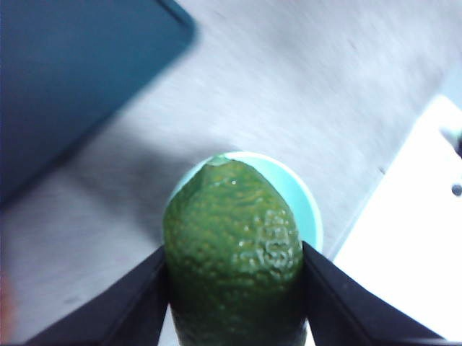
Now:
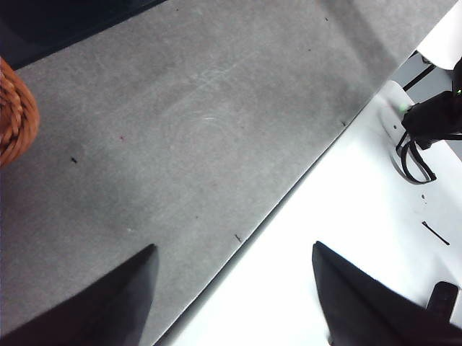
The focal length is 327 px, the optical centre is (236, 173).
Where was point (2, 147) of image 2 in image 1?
out of view
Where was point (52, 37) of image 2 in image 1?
[39, 162]
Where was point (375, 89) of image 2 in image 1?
[418, 115]
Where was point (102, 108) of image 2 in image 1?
[100, 229]
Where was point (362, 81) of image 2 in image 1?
[401, 110]
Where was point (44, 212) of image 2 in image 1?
out of view
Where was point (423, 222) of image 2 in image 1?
out of view
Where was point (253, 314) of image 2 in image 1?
out of view
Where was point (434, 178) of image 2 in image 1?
out of view
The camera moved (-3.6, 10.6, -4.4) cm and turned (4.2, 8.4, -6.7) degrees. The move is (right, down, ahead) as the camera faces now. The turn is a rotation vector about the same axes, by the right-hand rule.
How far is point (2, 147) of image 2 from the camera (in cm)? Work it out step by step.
Same point in image 1: out of view, so can't triangulate
Estimated depth: about 19.2 cm
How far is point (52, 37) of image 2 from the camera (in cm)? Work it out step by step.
Same point in image 1: (39, 162)
Lens distortion: small
With the camera's turn undone = (39, 162) rotated by (-4.2, -8.4, 6.7) degrees = (-31, 158)
Disparity in y = 158 - 37 = 121 px
Pixels from centre = 158 - 173 = -15 px
Depth = (focal length * move down - pixels from centre * move ahead) / disparity = (327 * 10.6 - (-15) * (-4.4)) / 121 = (3466.2 - 66) / 121 = 3400.2 / 121 = 28.1 cm
